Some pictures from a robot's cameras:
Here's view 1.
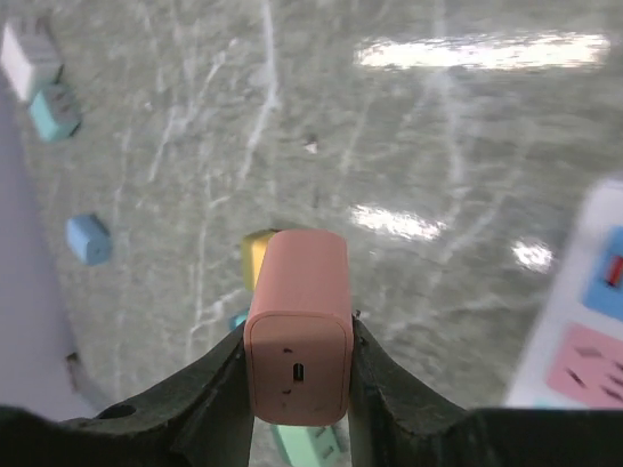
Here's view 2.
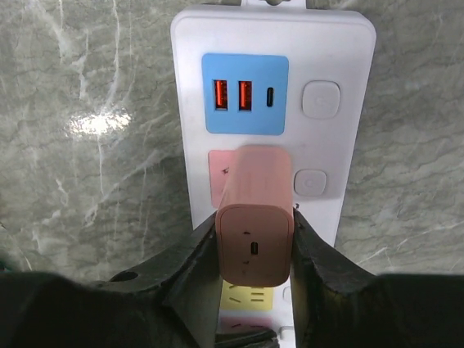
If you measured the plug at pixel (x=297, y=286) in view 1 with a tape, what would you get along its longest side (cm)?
6.0 cm
